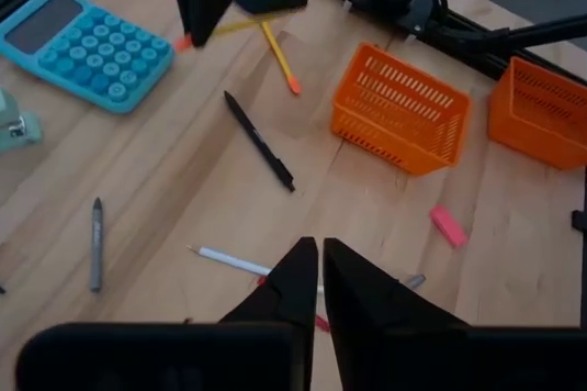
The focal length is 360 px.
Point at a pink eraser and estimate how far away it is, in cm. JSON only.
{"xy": [447, 225], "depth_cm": 41.0}
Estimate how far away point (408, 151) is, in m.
0.394
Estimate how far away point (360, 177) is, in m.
0.416
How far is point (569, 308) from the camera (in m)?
0.409
